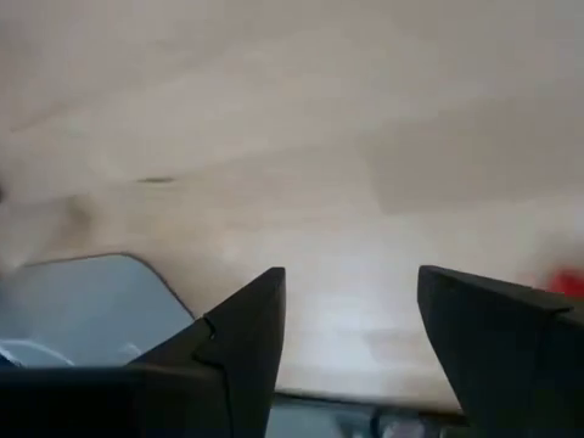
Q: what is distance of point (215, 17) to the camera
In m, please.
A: 0.158
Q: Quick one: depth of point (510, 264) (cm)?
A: 18.4
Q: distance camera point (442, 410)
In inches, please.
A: 11.5
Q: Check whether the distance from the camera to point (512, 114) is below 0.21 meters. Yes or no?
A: yes
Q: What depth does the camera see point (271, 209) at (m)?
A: 0.216
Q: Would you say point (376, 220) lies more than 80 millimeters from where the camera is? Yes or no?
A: yes
